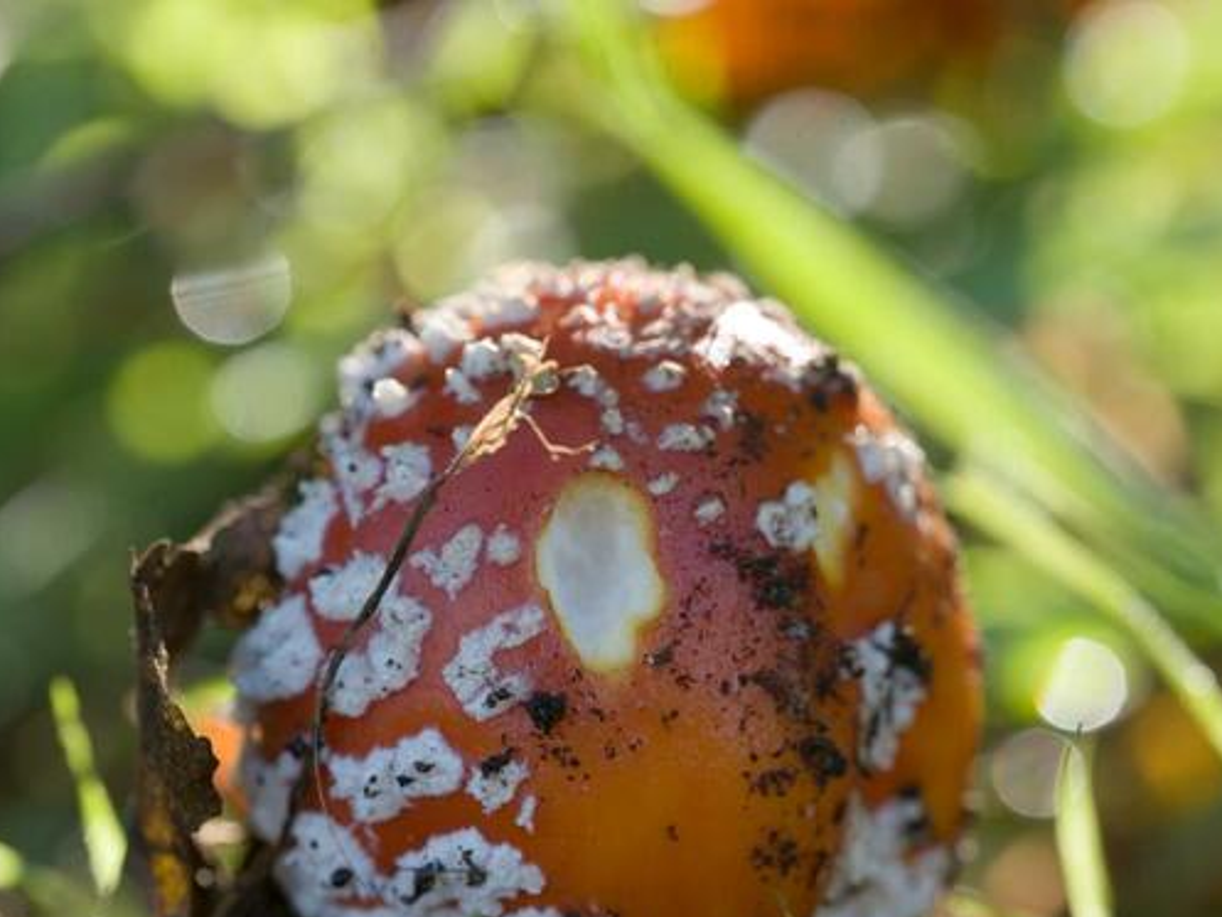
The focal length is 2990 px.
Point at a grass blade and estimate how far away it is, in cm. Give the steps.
Position in the image: (89, 790)
Endpoints: (60, 677), (114, 891)
Size in the image = √((114 - 60)² + (891 - 677)²) = 221 px
True size ≈ 1.7 cm
Depth = focal length · true size / size in the image = 2990 · 1.7 / 221 = 23.0 cm
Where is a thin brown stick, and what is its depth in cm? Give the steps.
Position in the image: (475, 448)
Endpoints: (279, 851), (539, 345)
Size in the image = √((539 - 279)² + (851 - 345)²) = 569 px
True size ≈ 4.1 cm
Depth = focal length · true size / size in the image = 2990 · 4.1 / 569 = 21.5 cm
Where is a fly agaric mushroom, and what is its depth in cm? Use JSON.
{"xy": [611, 704], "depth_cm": 21.1}
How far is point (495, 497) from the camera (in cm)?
21.3
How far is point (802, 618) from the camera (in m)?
0.216
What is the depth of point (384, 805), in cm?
21.4
